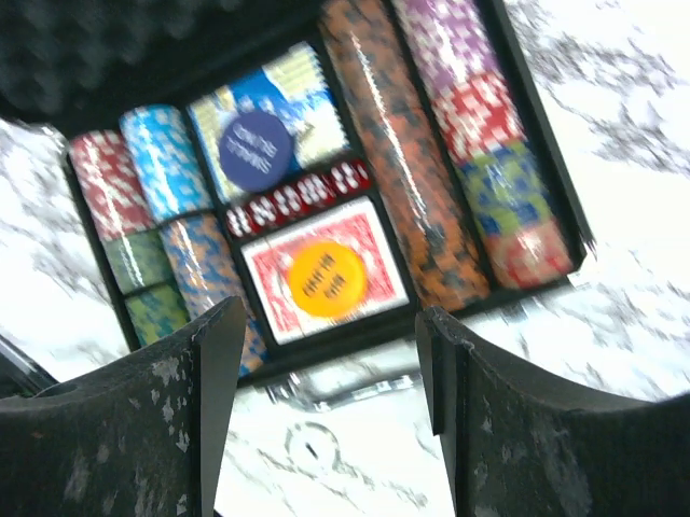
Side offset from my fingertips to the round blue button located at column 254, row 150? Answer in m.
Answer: The horizontal offset in the image from the tool tip to the round blue button located at column 254, row 150 is 0.049 m to the left.
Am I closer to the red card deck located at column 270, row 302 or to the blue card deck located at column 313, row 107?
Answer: Comparing distances from the fingertips to the red card deck located at column 270, row 302 and to the blue card deck located at column 313, row 107, the shorter one belongs to the red card deck.
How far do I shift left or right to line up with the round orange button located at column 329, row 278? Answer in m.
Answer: Relative to the jaws, the side-to-side position of the round orange button located at column 329, row 278 is 0.005 m to the left.
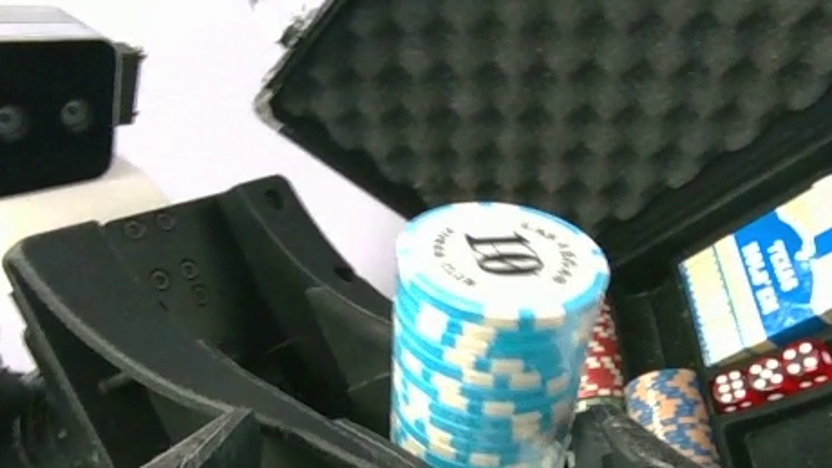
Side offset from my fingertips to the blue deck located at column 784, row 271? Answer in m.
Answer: The horizontal offset in the image from the tool tip to the blue deck located at column 784, row 271 is 0.166 m to the right.
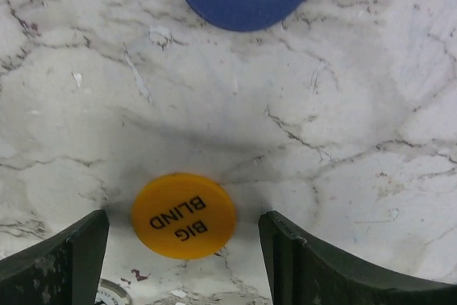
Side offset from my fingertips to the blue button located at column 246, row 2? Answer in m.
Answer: The horizontal offset in the image from the tool tip to the blue button located at column 246, row 2 is 0.020 m to the right.
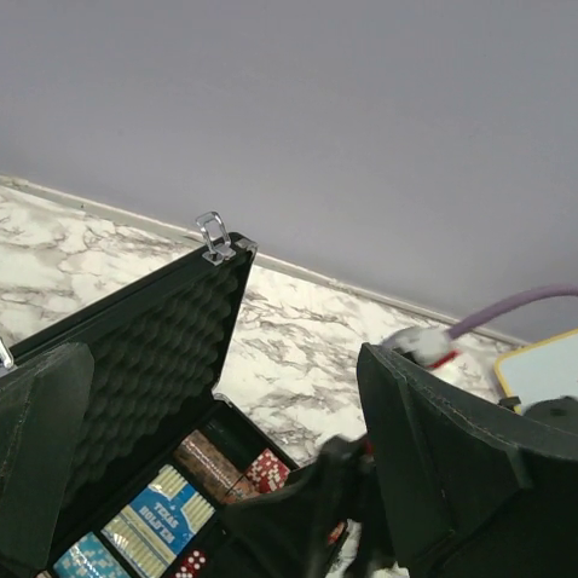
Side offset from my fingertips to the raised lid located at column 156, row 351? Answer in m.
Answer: The horizontal offset in the image from the tool tip to the raised lid located at column 156, row 351 is 0.068 m to the left.
